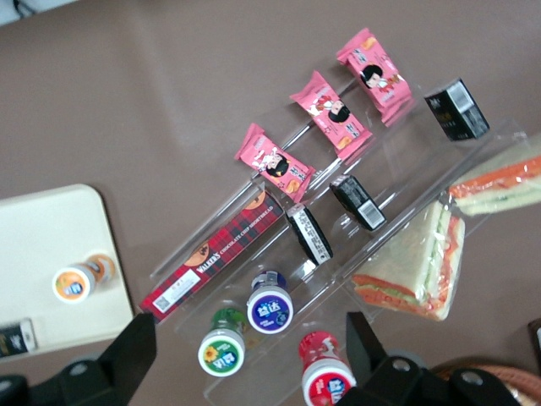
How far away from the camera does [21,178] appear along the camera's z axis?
53.2 centimetres

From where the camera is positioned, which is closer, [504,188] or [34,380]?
[504,188]

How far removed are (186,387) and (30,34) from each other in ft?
2.11

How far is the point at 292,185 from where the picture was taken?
18.91 inches

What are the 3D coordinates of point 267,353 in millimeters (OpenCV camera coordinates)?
(-11, 247, 534)

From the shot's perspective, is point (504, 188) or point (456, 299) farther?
point (456, 299)

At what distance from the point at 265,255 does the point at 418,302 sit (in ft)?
0.92

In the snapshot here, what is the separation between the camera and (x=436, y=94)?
40.8 centimetres

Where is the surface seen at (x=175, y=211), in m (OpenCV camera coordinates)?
(-0.165, 0.013, 0.543)

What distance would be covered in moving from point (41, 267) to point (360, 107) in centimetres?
59.5

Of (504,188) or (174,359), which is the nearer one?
(504,188)

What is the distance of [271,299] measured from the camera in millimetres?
389

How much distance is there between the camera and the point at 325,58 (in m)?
0.52

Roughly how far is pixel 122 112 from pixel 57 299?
13.34 inches

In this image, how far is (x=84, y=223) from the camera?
1.771ft

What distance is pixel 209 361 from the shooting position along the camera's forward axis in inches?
15.61

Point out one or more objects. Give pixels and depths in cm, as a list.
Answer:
- red cap (325, 385): 33.7 cm
- triangular wedge sandwich (413, 263): 33.3 cm
- red tartan biscuit box (215, 254): 43.8 cm

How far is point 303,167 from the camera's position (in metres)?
0.48
